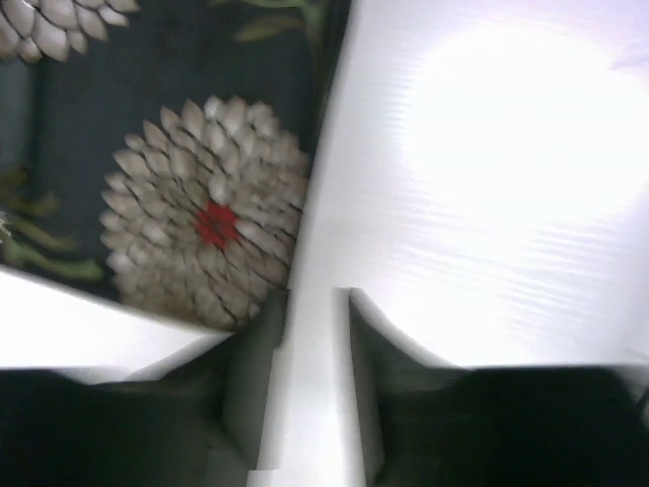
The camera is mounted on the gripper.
Camera-to-surface at (524, 380) range in cm? -> 3.4 centimetres.
Is the surface at (291, 120) nearer to the point the photo was taken from than the surface at (353, 300)? -> Yes.
Along the viewing direction, how far away is the surface at (236, 298) in cm? -> 22.6 centimetres.
What depth does the camera see the surface at (513, 197) at in cm? -> 22.7 centimetres.
i need the depth for the surface at (264, 74)
[cm] -> 20.6 centimetres.
